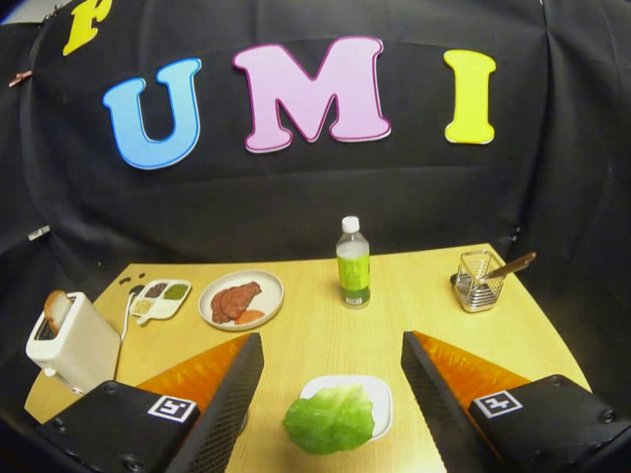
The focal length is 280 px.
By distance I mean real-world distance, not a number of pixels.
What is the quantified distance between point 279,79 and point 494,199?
29.17 inches

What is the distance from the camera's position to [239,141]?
0.656m

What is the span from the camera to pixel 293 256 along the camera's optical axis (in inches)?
32.12

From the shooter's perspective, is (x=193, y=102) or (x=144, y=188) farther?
(x=144, y=188)

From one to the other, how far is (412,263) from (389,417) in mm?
442

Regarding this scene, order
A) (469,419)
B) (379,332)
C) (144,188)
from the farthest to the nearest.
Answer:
1. (144,188)
2. (379,332)
3. (469,419)

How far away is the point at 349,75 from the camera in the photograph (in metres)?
0.578

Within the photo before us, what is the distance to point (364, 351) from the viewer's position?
0.450 meters

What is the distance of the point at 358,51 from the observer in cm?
54.7

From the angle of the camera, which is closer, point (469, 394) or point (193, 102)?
point (469, 394)

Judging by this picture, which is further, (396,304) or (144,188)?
(144,188)

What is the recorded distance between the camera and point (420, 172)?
0.708 m

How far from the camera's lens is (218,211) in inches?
29.76

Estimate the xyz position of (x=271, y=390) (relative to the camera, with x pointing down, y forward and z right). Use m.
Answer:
(0.284, 0.394, -0.076)

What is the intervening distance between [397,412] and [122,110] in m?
0.990

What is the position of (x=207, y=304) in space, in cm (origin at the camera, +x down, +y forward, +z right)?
(17.8, 60.4, -24.8)

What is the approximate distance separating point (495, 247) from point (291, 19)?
40.44 inches

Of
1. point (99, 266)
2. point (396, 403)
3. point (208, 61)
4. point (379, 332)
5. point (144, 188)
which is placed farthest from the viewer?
point (99, 266)

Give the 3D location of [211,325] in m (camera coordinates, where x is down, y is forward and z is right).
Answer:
(0.219, 0.555, -0.225)

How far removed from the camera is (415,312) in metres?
0.514

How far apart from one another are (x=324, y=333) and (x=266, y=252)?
0.378m

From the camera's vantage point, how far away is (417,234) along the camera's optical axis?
799 mm

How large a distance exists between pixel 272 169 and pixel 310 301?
379 mm
